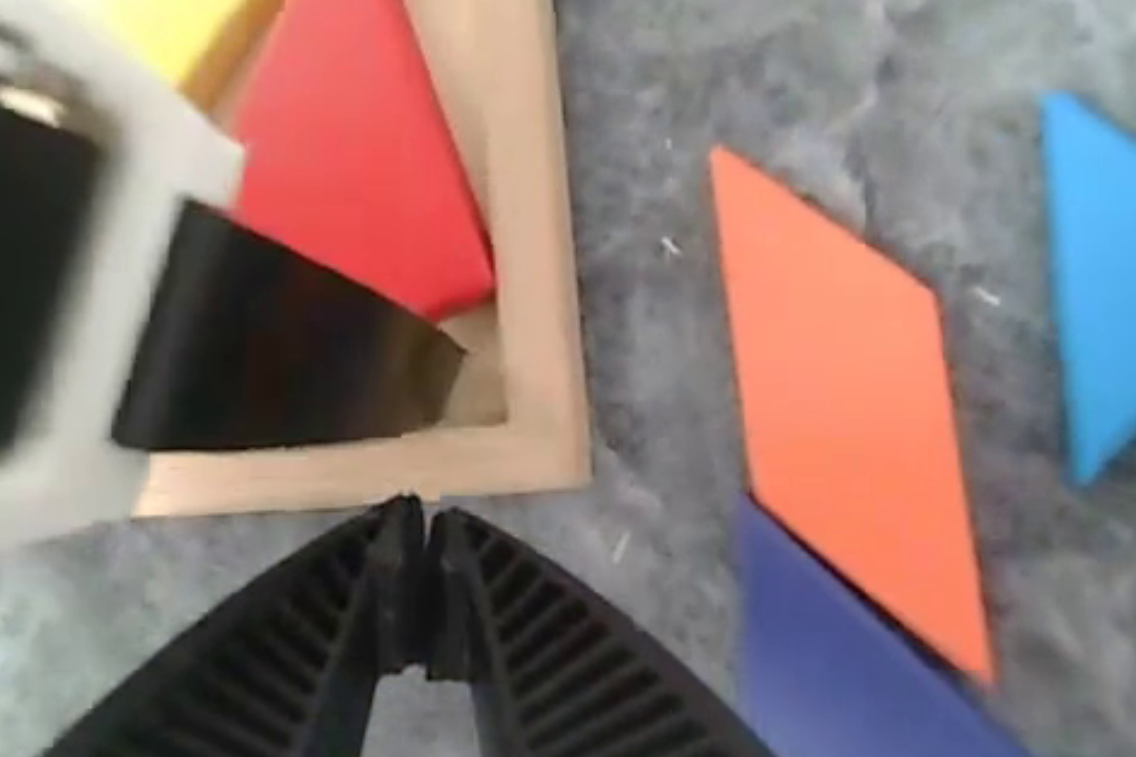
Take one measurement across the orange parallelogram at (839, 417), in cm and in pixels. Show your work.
Actual size ≈ 2.6 cm
Endpoints: (744, 433), (951, 400)
Size in pixels = √((951 - 744)² + (433 - 400)²) = 210 px
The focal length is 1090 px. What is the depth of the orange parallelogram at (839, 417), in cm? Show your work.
Distance from the camera = focal length × actual size / size in pixels = 1090 × 2.6 / 210 = 13.5 cm
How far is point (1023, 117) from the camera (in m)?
0.14
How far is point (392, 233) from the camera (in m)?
0.16
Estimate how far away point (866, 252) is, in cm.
14.0
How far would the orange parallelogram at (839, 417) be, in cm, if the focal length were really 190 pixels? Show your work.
Distance from the camera = focal length × actual size / size in pixels = 190 × 2.6 / 210 = 2.4 cm
